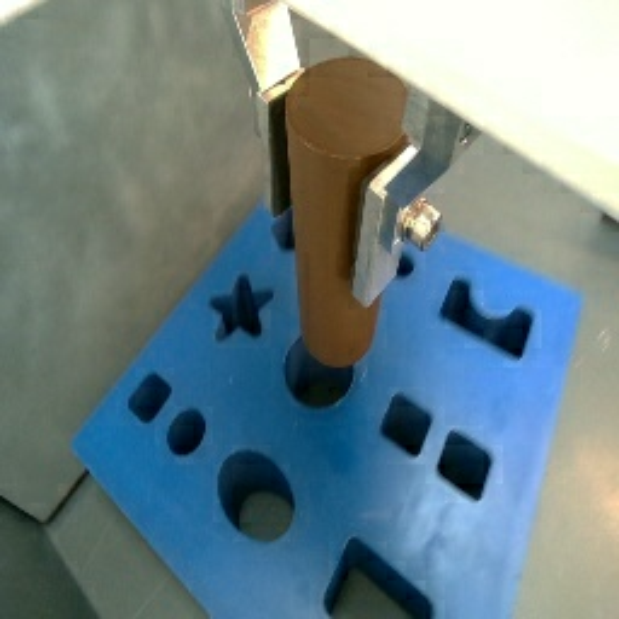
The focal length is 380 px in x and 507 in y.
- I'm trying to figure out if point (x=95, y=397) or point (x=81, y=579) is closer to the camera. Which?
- point (x=81, y=579)
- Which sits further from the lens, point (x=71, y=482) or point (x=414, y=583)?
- point (x=71, y=482)
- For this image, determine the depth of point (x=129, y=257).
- approximately 0.288 m
